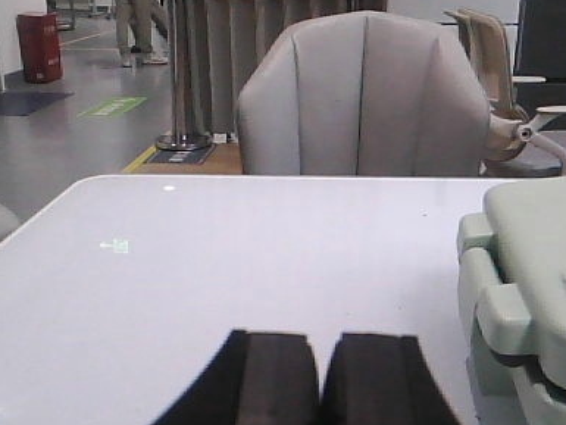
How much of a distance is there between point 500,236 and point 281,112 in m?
1.001

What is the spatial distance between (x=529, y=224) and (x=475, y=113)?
0.900 meters

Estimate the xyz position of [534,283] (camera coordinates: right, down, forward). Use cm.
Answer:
(13.9, 3.9, 39.2)

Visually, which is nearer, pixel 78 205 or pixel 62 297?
pixel 62 297

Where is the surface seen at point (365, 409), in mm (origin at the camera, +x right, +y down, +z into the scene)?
(10, 25, 91)

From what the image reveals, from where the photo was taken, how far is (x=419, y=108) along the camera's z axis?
56.10 inches

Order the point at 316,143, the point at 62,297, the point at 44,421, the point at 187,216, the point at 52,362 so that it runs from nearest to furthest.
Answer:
the point at 44,421, the point at 52,362, the point at 62,297, the point at 187,216, the point at 316,143

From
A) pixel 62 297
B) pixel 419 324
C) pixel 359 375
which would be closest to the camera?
pixel 359 375

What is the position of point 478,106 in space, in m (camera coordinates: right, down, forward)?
(0.363, -0.197, 1.323)

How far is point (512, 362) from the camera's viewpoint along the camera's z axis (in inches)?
14.84

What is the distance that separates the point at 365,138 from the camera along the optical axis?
58.83 inches

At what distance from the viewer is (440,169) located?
4.582ft

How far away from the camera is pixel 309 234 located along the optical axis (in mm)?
756

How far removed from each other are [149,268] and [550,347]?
41.9 centimetres

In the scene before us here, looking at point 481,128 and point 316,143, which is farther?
point 316,143

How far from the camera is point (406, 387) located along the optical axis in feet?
0.316

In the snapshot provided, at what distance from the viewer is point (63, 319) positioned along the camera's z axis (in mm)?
585

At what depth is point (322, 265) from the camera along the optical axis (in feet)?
2.220

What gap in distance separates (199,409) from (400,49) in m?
1.417

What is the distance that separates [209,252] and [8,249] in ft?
0.651

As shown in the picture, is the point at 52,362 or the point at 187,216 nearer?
the point at 52,362

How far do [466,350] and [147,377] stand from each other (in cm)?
22.8

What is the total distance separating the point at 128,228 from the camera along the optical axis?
780 mm
